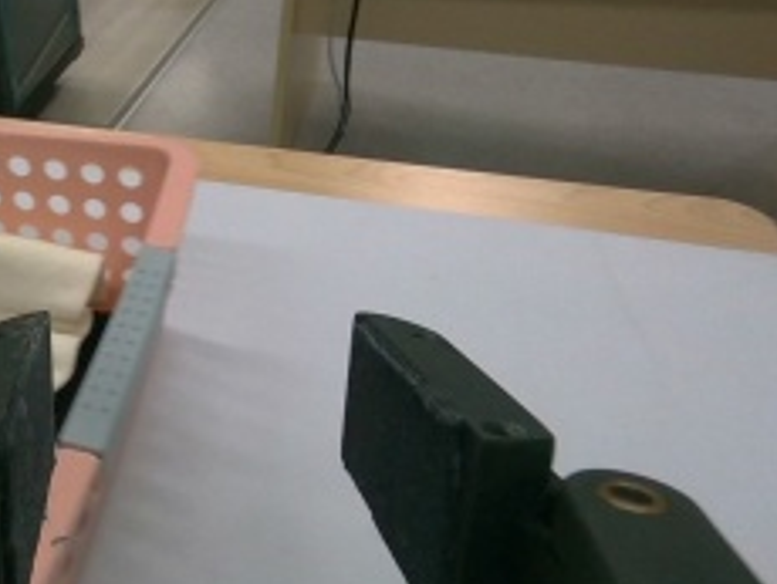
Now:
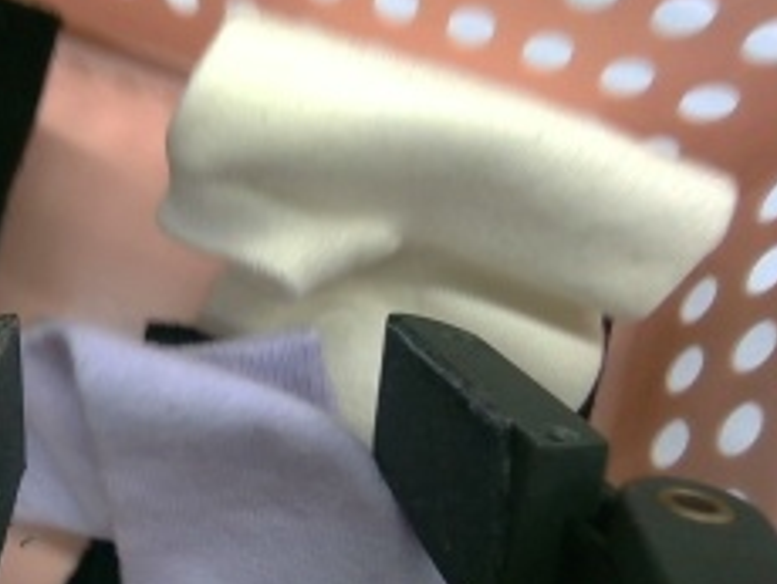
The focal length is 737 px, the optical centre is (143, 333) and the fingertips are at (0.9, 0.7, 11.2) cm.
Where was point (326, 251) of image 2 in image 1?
out of view
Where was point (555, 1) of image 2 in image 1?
[23, 210]
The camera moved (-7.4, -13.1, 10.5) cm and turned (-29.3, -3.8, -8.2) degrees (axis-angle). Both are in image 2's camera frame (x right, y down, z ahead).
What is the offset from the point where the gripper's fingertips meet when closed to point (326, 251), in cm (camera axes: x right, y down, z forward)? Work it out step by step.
In image 1: out of view, so can't triangulate
Depth by eye ≈ 11.8 cm
Right of the camera = (x − centre x) × depth ÷ focal length = (326 − 143) × 11.8 ÷ 737 = 2.9 cm
Down from the camera = (y − centre y) × depth ÷ focal length = (251 − 333) × 11.8 ÷ 737 = -1.3 cm
Offset = (right, down, depth) − fingertips = (2.9, -1.3, 11.8) − (0.9, 0.7, 11.2) = (2.0, -2.0, 0.6) cm
If I closed now, would that point be between the fingertips? maybe
